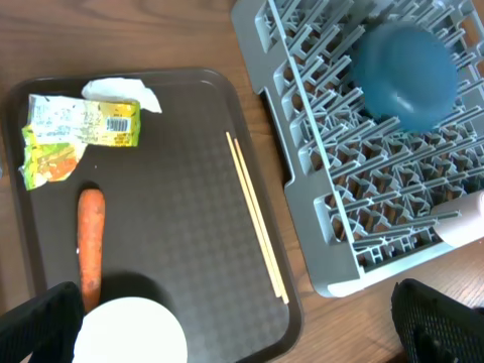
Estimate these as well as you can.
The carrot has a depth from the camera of 36.0 centimeters.
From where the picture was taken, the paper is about 41.6 centimeters away.
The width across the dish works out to 18.4 centimeters.
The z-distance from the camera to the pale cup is 48.9 centimeters.
